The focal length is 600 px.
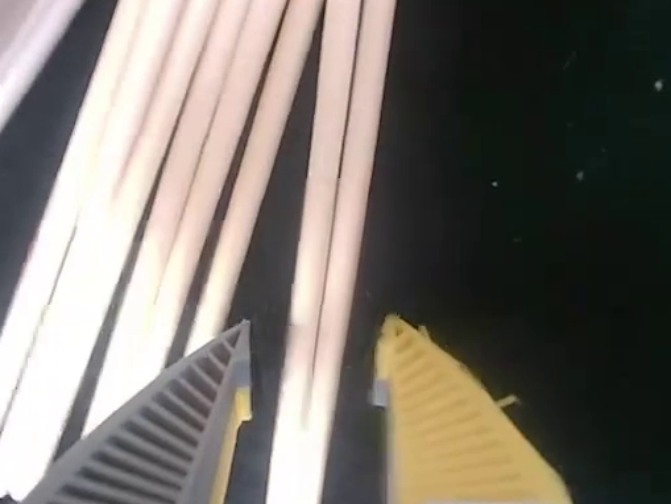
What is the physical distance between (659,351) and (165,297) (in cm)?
10.6

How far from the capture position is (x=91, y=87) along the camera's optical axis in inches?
4.74

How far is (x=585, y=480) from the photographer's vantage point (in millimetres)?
137

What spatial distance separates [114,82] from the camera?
12.0cm

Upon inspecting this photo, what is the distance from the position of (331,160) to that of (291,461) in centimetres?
6.9

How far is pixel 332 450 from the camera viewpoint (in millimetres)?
138

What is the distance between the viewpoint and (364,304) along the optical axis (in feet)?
0.425

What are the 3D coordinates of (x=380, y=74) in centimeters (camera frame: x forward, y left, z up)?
(11.9, -0.9, 3.5)

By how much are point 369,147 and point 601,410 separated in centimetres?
7.6

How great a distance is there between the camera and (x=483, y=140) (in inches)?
4.74

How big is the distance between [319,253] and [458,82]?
0.044 metres

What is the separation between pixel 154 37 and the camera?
0.117 meters

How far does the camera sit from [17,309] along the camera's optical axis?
131mm

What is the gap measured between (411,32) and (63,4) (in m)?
0.068

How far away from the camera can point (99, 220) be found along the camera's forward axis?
0.414ft

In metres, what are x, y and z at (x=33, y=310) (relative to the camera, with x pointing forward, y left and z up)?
(0.131, 0.067, -0.013)

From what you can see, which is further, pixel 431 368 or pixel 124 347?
pixel 124 347

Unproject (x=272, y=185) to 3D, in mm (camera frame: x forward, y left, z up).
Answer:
(124, 13, 14)

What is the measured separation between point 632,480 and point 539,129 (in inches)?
3.20
